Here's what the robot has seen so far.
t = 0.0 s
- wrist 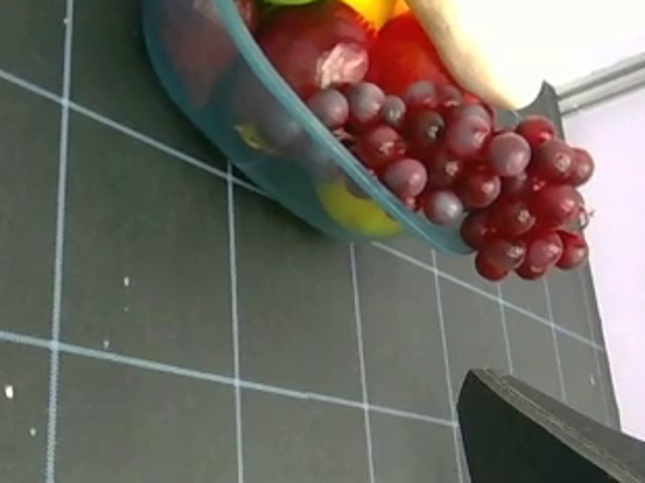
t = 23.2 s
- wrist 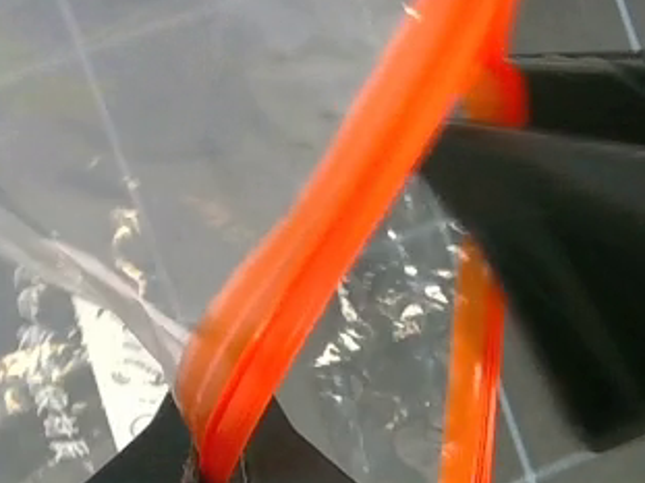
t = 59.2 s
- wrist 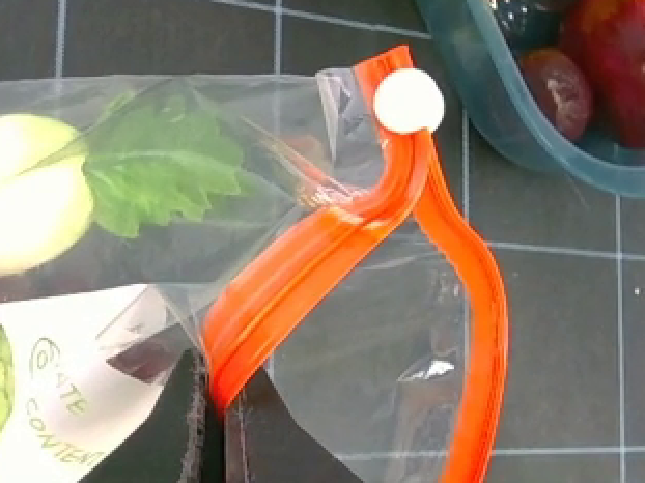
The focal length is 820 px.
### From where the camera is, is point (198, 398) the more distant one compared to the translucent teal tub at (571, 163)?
no

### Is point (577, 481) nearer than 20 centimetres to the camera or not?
no

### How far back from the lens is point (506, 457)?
42.9 centimetres

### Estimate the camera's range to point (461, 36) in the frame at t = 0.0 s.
41.9 centimetres

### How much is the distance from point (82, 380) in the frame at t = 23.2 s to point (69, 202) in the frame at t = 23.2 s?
6.6 centimetres

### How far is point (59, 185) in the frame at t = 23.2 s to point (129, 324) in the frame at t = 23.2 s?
5.8 centimetres

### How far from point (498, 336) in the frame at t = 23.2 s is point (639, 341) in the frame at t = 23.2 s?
4.5 centimetres

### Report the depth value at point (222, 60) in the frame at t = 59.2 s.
38.6 centimetres

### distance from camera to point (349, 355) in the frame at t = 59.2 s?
39.5 centimetres

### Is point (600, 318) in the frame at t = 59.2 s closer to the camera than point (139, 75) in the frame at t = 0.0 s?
no

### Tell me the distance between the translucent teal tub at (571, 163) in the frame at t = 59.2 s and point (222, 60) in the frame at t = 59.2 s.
16.4 centimetres

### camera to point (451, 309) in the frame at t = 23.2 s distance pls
32.5 centimetres

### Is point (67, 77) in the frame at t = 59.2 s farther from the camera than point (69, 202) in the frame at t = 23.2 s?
yes

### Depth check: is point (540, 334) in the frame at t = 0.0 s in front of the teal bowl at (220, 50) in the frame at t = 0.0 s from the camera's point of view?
no

